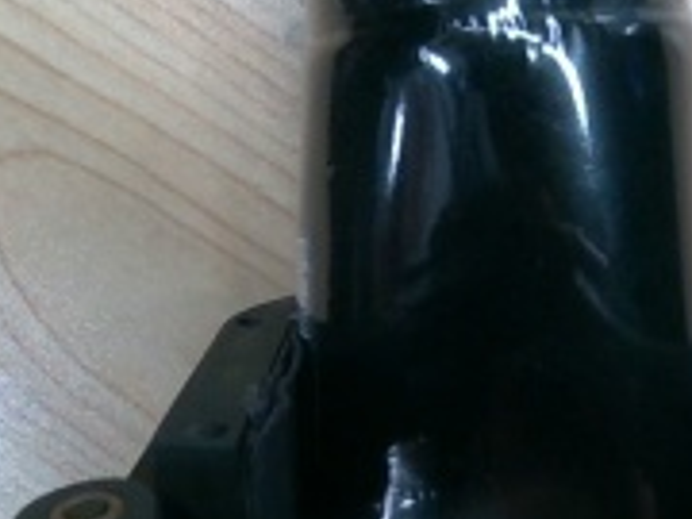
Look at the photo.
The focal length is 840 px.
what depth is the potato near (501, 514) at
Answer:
I can't see the potato here.
distance camera the glossy black cylinder near (501, 144)
Answer:
It's about 7.5 centimetres away.
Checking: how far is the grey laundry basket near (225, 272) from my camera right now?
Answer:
I don't see the grey laundry basket anywhere in the frame.
At what distance from the camera does the spot at pixel (324, 370) appear?
Answer:
That's 8.2 centimetres.
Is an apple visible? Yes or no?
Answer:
no
